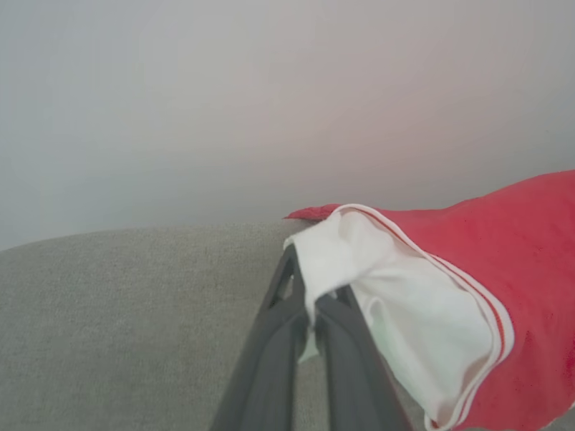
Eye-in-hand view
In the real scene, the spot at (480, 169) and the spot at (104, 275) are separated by 20.6 inches, point to point.
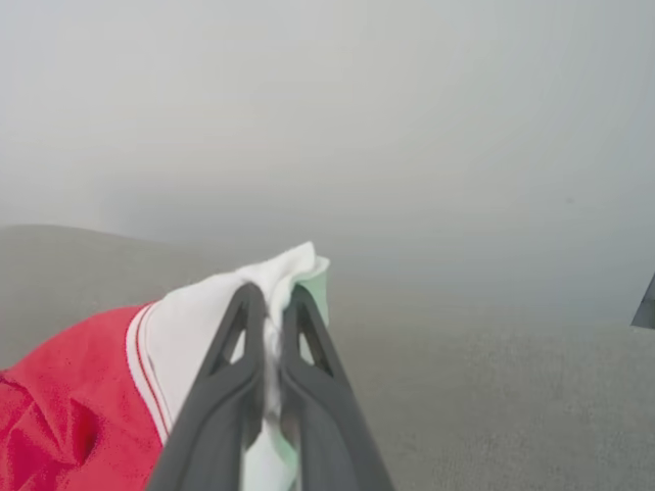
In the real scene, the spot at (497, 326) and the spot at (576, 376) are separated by 2.4 inches, point to point.
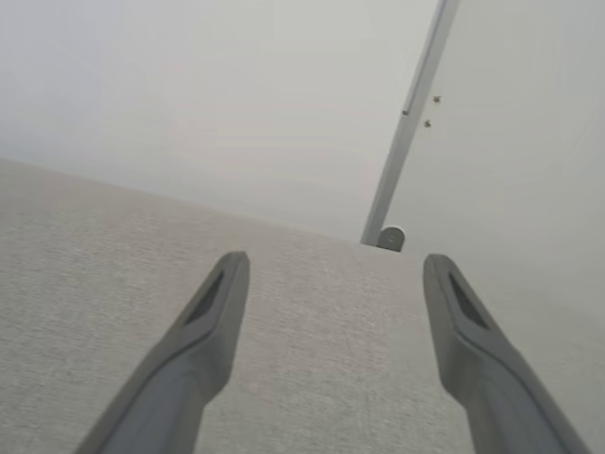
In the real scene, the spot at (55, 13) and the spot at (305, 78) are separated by 11.8 inches, point to point.
